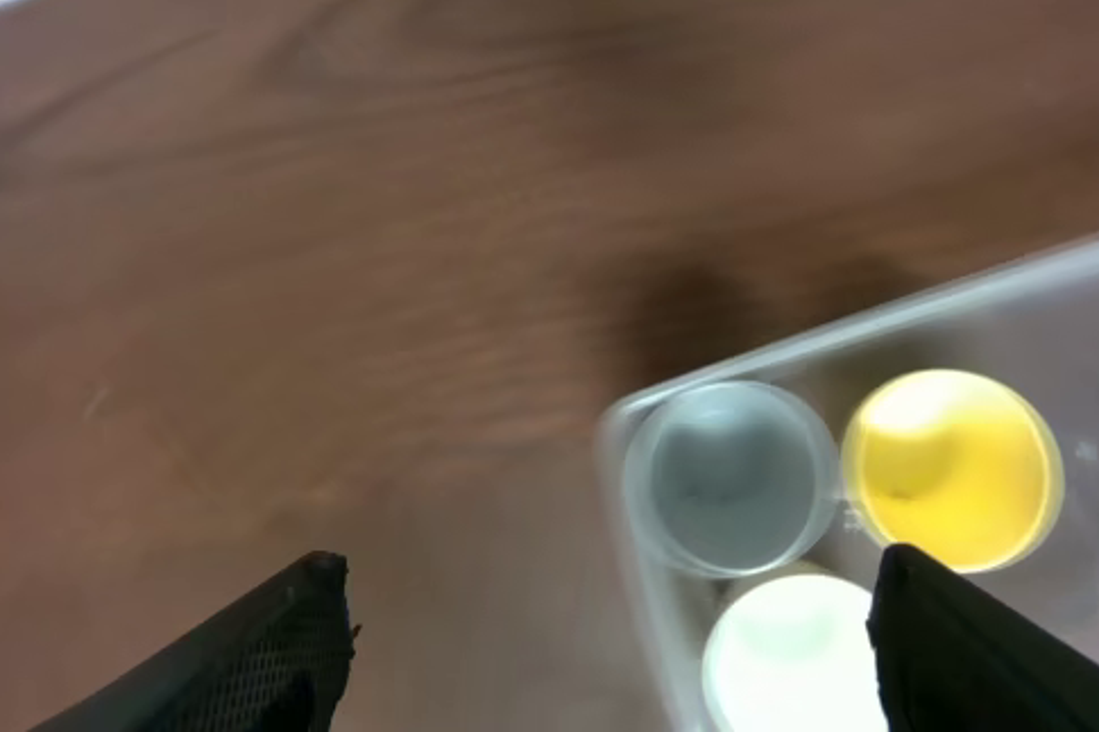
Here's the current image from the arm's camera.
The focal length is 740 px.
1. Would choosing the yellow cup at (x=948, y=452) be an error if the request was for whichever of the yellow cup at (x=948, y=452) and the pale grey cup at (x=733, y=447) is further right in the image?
no
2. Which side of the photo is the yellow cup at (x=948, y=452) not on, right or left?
left
